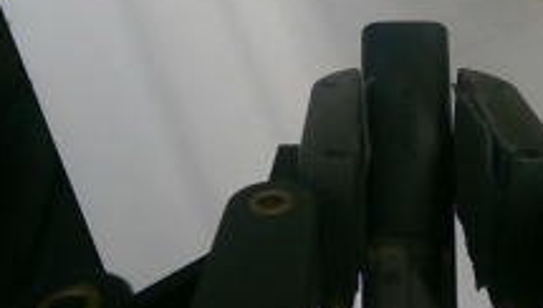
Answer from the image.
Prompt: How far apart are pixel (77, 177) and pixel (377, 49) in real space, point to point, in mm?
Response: Around 264 millimeters.

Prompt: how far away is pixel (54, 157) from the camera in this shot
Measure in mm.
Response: That's 394 millimeters.

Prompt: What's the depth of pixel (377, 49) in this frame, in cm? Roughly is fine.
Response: That's 9 centimeters.

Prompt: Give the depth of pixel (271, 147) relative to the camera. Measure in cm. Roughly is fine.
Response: 31 centimeters.

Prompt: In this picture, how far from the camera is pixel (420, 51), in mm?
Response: The depth is 90 millimeters.

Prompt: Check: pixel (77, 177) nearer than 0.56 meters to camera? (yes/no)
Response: yes

